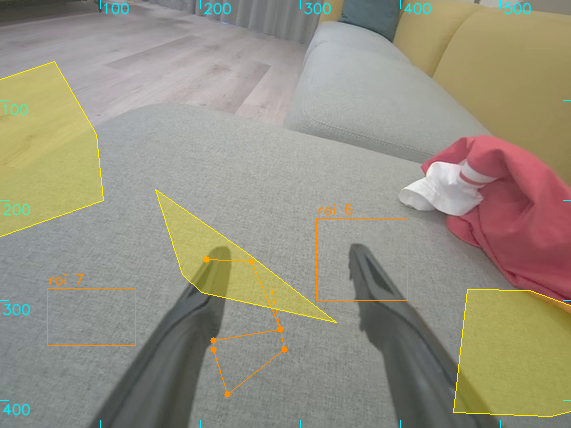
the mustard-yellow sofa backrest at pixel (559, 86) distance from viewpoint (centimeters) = 70.0
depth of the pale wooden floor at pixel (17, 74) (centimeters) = 125.2
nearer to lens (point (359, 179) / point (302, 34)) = point (359, 179)
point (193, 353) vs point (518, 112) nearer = point (193, 353)
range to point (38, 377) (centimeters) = 14.9
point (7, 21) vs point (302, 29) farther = point (302, 29)
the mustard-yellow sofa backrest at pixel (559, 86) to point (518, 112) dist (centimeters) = 11.7
